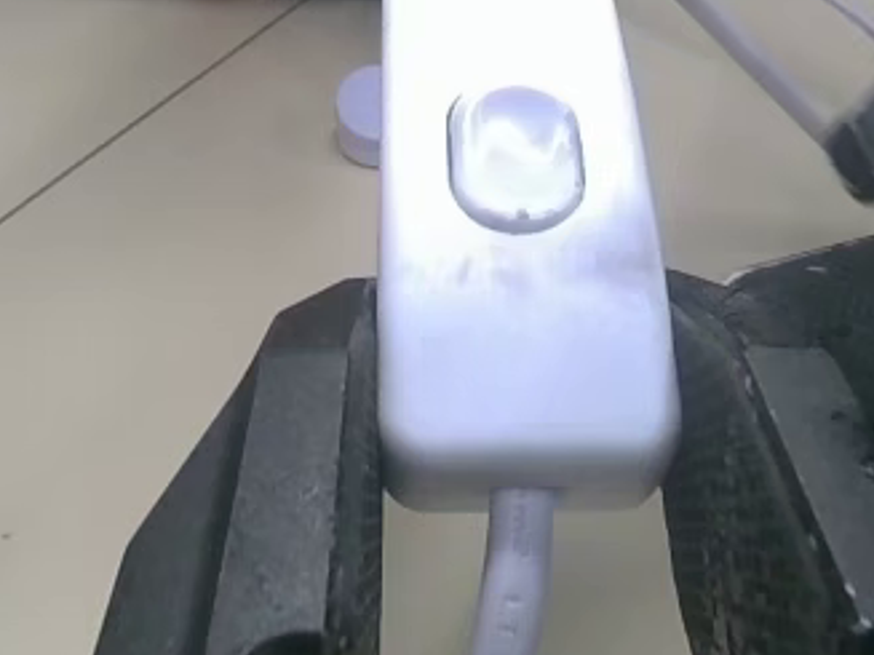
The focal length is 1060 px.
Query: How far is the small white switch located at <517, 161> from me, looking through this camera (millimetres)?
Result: 86 mm
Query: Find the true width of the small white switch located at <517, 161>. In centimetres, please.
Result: 1.1 cm
